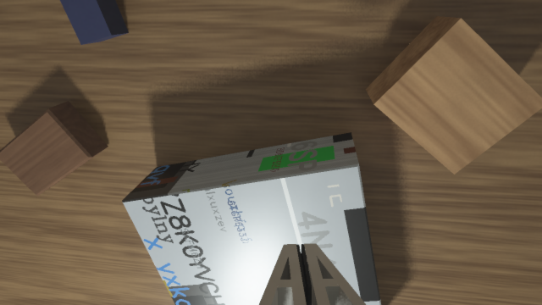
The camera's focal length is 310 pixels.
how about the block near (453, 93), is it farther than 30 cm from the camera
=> no
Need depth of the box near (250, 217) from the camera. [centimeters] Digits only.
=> 16.1
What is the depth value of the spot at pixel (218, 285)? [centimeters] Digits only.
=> 18.5
